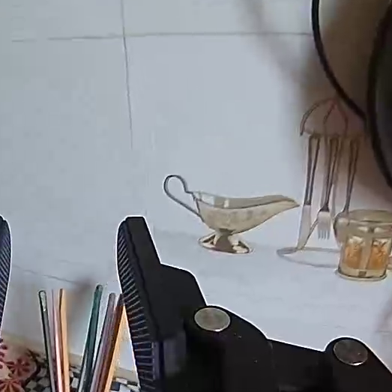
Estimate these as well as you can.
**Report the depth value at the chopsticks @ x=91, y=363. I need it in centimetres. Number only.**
48.9

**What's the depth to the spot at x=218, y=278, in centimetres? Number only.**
50.0

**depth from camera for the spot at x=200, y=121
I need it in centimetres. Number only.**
43.4

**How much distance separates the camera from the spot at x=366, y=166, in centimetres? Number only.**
40.9

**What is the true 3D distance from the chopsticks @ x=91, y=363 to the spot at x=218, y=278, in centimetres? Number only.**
16.7

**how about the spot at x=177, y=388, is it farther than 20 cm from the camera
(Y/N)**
N

